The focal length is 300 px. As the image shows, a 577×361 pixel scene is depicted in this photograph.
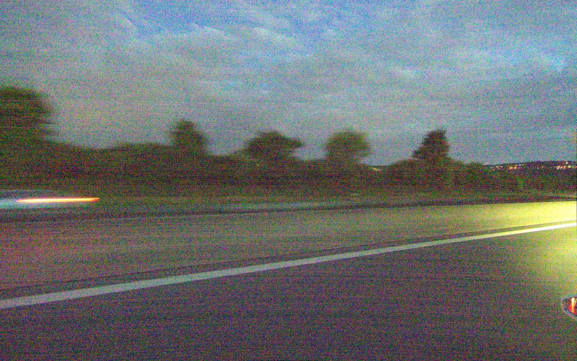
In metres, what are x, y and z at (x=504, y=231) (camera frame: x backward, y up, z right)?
(-9.28, -1.46, 6.70)

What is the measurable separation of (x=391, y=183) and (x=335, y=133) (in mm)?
11908

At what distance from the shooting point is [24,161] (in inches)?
864

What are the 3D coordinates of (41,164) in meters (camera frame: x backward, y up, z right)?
(-22.84, 1.33, -19.24)

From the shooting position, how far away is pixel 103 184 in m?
25.1

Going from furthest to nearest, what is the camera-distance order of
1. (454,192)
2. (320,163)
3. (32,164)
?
(454,192), (320,163), (32,164)

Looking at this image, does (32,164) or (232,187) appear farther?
(232,187)

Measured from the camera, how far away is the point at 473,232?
8880mm

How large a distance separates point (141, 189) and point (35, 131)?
831 centimetres

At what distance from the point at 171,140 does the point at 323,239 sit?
82.2 ft

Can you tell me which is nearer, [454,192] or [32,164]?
[32,164]

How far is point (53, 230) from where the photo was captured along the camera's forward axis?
4206 mm

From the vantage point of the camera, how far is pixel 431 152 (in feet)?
152

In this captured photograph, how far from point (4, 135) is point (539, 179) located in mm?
87834

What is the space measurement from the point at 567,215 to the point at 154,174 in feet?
92.0

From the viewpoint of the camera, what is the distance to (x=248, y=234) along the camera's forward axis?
221 inches

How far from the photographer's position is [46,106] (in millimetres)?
23033

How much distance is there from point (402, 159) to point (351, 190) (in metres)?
12.5

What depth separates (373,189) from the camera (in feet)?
130

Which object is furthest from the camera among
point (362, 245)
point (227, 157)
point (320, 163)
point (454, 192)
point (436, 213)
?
point (454, 192)

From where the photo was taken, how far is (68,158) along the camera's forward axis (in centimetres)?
2339

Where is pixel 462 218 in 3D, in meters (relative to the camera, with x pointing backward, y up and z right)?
(-9.21, -1.07, 5.35)

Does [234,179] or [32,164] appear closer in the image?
[32,164]
